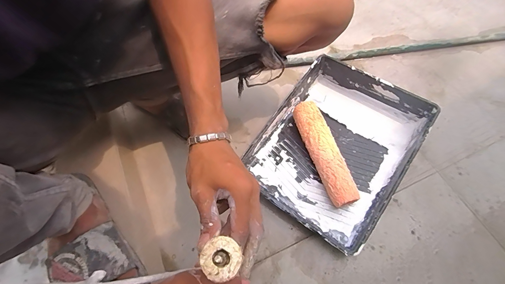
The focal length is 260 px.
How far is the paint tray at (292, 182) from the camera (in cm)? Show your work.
Edges: (381, 78), (299, 222)
Physical size ≈ 35.6 cm
Apparent size = √((381 − 299)² + (222 − 78)²) = 166 px
Depth = focal length × physical size ÷ apparent size = 260 × 35.6 ÷ 166 = 55.8 cm
